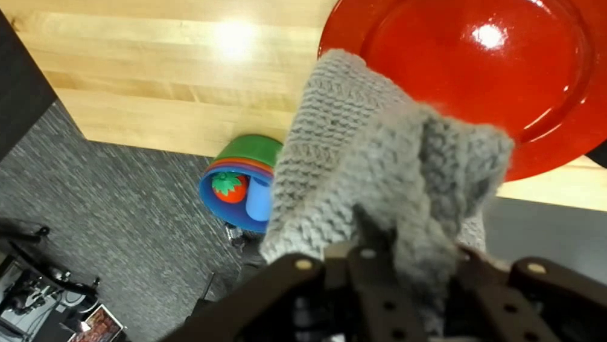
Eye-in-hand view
The segment joining the red strawberry at x=230, y=188 and the spot at pixel x=498, y=41 has a length of 0.32 m.
Seen from the camera, of the spot at pixel x=188, y=246 and the spot at pixel x=42, y=10 the further one is the spot at pixel x=188, y=246.
From the viewpoint, the spot at pixel x=82, y=317 is farther than the red strawberry at x=230, y=188 by approximately 4.10 m.
Measured point to point, the spot at pixel x=82, y=317 and the spot at pixel x=22, y=203 are 1.78 m apart.
The real-world distance between the spot at pixel x=188, y=246 and the spot at pixel x=42, y=10 is approximately 2.83 m.
Of the spot at pixel x=22, y=203 and the spot at pixel x=498, y=41, the one in front from the camera's view is the spot at pixel x=498, y=41.
Along the camera's viewing axis, the spot at pixel x=186, y=96 is 0.52 m out.
A string stretched from the spot at pixel x=107, y=240 to the spot at pixel x=186, y=96 would measure 3.34 m.
